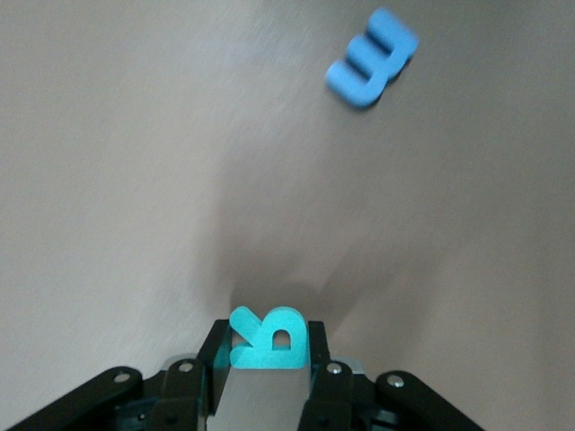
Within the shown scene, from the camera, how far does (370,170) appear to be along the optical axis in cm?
15.7

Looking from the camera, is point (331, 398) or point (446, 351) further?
point (446, 351)

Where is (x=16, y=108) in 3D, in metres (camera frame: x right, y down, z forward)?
(-0.123, -0.050, 0.155)

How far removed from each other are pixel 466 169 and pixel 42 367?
0.727 ft

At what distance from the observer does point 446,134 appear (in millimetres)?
156

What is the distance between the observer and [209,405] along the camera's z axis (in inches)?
4.91

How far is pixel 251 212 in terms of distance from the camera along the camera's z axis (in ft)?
0.523

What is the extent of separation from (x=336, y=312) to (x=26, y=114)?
168 mm

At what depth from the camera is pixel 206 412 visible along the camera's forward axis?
0.111 metres

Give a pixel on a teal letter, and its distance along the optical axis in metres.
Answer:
[267, 336], 0.150 metres

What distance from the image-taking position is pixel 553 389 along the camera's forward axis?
168 mm

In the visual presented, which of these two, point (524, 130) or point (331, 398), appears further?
point (524, 130)

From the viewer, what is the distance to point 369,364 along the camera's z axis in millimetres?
167

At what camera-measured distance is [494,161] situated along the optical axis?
0.516 feet

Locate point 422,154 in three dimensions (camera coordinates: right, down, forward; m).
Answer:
(0.060, -0.029, 0.157)

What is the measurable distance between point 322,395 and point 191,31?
6.00 inches

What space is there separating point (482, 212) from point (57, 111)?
199 mm
